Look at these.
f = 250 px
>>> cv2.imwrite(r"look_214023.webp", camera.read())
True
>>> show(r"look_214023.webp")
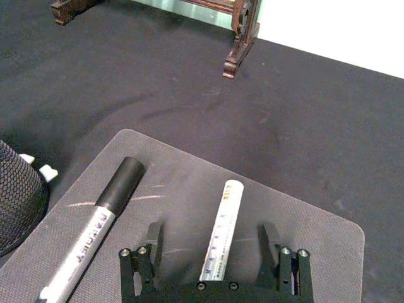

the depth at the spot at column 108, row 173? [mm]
213 mm
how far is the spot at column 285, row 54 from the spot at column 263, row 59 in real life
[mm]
32 mm
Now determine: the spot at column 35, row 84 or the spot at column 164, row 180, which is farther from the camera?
The spot at column 35, row 84
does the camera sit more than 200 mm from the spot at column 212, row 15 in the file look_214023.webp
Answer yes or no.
Yes
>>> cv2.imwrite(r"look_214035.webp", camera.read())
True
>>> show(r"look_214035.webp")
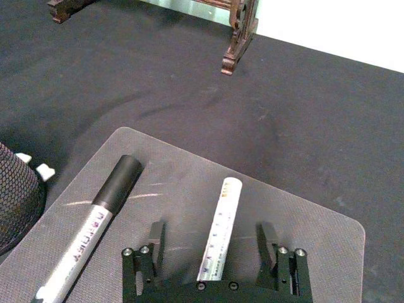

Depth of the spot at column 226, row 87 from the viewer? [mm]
274 mm
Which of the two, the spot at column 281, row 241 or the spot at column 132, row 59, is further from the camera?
The spot at column 132, row 59
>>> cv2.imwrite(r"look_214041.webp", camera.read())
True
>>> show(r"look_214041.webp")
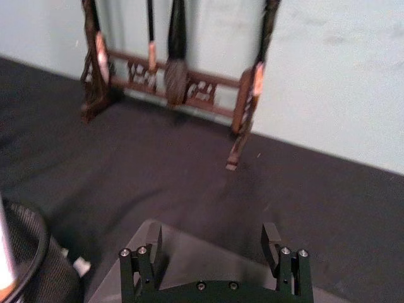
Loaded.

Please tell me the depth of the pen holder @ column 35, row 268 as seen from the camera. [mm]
142 mm
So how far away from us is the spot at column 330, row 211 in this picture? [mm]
299 mm
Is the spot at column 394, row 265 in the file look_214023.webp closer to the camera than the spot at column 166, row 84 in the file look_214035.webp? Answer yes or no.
Yes
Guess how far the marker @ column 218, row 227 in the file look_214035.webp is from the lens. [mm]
174 mm
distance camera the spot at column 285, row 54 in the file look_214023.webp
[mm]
319 mm
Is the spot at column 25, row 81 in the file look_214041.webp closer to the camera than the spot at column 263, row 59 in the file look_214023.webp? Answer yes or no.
No
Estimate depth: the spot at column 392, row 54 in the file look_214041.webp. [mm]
277 mm
